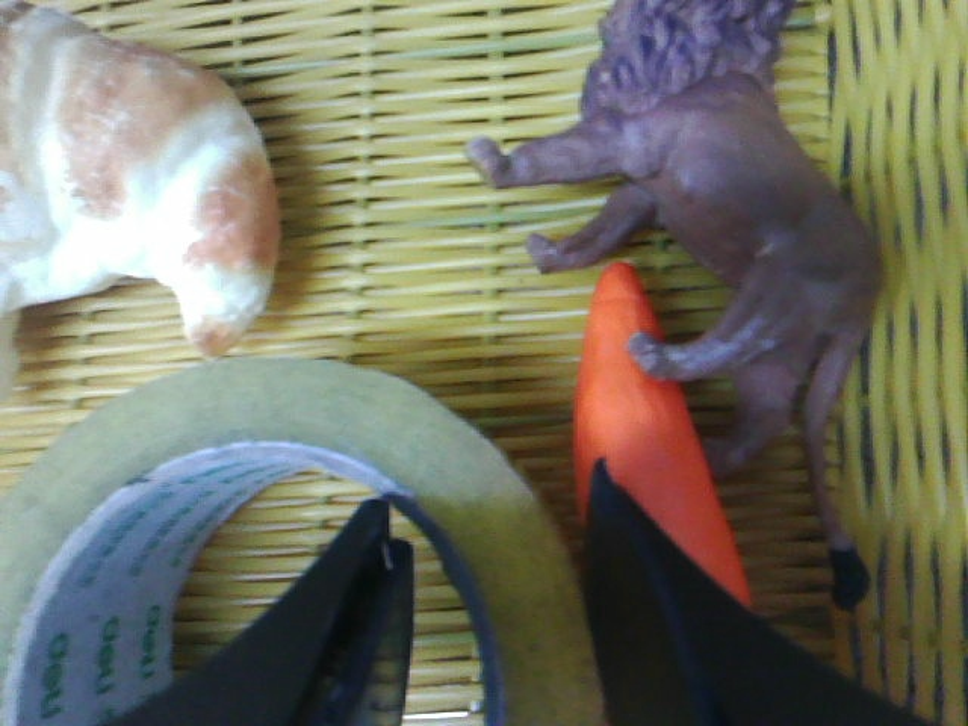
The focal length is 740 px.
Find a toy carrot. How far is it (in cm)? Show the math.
Position in the image: (632, 422)
Endpoints: (576, 471), (694, 429)
Size in the image = sqrt((694 - 576)^2 + (471 - 429)^2) = 125 px
True size: about 2.5 cm
Distance from the camera = focal length * true size / size in the image = 740 * 2.5 / 125 = 14.8 cm
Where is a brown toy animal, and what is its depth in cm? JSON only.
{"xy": [681, 120], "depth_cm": 14.3}
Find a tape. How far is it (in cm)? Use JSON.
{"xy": [106, 522], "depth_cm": 12.8}
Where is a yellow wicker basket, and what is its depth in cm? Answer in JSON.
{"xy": [409, 279], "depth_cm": 18.0}
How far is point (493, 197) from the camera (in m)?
0.181
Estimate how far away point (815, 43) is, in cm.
17.0
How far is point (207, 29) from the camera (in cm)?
19.4
